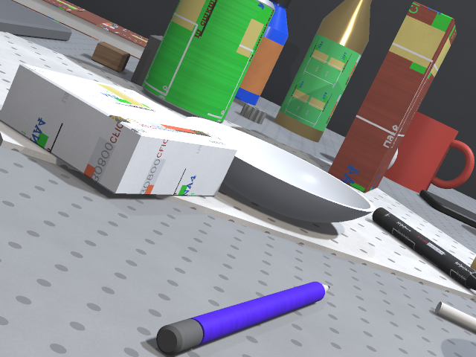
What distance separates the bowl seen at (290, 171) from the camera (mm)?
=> around 480 mm
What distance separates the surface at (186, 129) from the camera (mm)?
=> around 358 mm
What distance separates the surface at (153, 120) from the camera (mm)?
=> around 338 mm
